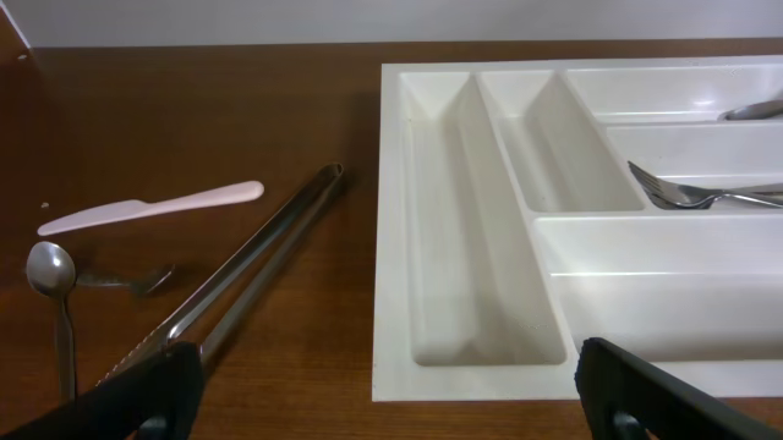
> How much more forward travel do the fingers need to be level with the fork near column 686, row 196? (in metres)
0.230
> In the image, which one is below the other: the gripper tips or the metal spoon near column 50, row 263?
the gripper tips
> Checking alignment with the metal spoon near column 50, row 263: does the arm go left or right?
left
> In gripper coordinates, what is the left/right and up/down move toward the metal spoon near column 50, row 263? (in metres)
left: 0.232, down: 0.071
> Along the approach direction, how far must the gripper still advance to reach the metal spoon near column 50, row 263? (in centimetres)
15.5
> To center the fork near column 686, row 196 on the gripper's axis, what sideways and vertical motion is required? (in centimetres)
right: 24.3, down: 5.2
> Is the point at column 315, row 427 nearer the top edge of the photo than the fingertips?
no
